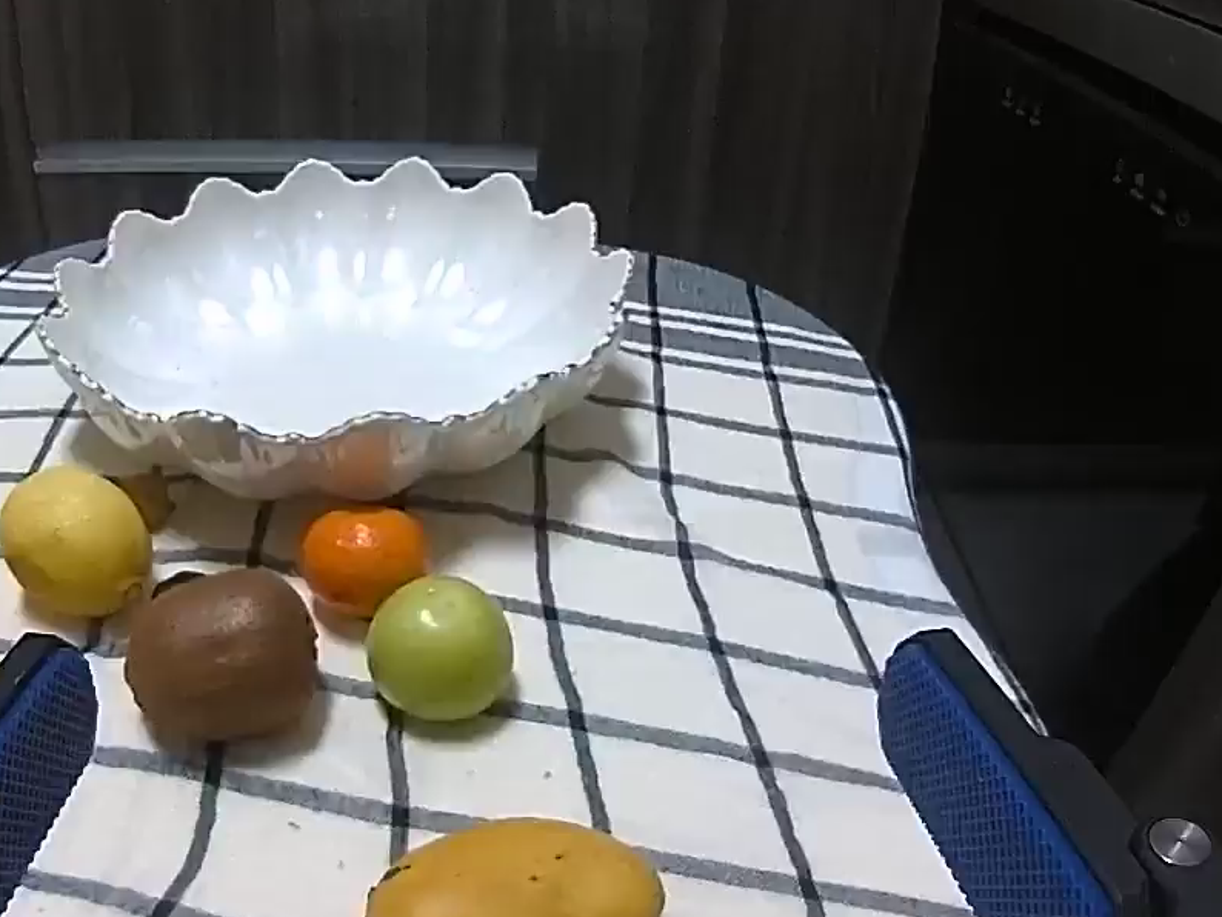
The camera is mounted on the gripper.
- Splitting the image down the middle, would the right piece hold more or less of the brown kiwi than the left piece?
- Less
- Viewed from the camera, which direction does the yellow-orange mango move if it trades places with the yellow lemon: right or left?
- Left
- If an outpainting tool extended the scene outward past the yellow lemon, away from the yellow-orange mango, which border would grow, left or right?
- Left
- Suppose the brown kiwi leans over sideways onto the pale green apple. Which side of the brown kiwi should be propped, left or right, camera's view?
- Right
